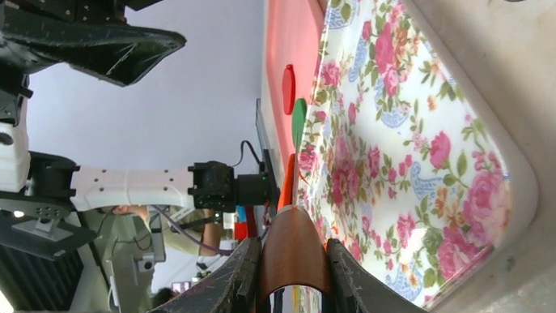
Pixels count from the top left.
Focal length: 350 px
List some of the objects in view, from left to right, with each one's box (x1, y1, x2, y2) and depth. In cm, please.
orange plastic object: [265, 0, 324, 167], 42.3 cm
red disc: [282, 64, 295, 115], 45.3 cm
green disc: [291, 99, 308, 151], 40.9 cm
floral mattress: [295, 0, 512, 308], 19.0 cm

